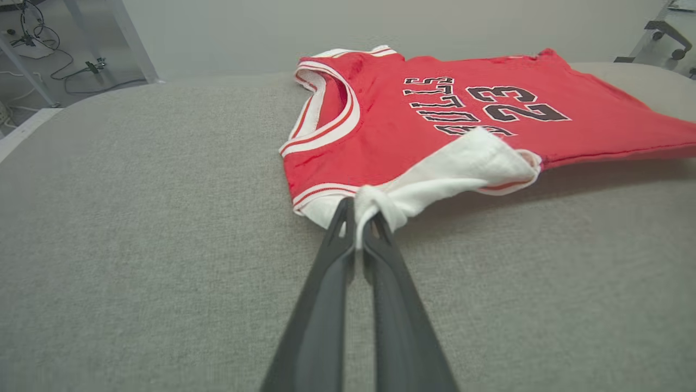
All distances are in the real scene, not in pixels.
pixel 200,335 to pixel 419,88 straight line: 12.8 inches.
3D distance between pixel 234,154 and pixel 594,367: 11.8 inches.
pixel 135,251 rearward offset from pixel 163,348: 1.4 inches.
distance from camera to pixel 200,335: 5.9 inches.
pixel 419,88 compared to pixel 234,154, nearer: Pixel 234,154.
